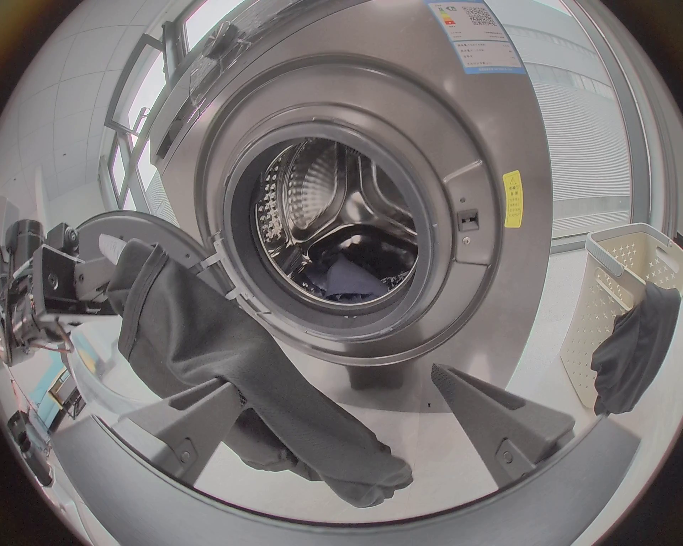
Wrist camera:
Which is at less depth: the spot at pixel column 234, row 296 or the spot at pixel column 270, row 118? Answer: the spot at pixel column 270, row 118
In the actual world, the spot at pixel column 474, row 329 is how far from the spot at pixel column 270, row 118? Answer: about 36.6 centimetres
I want to know how far the spot at pixel column 234, row 296 is from the camera. Answer: about 32.8 centimetres
Taking the spot at pixel column 433, row 195 as the closer one, how much farther is the spot at pixel column 474, row 329? Answer: about 4.8 centimetres
How far apart are the spot at pixel column 433, row 195 and the spot at pixel column 234, row 296 in real space, point to point? Answer: about 36.2 centimetres
please estimate depth for the spot at pixel column 211, row 132 Answer: about 18.6 centimetres
What distance separates the spot at pixel column 259, row 123 from the camera? Answer: about 17.4 centimetres
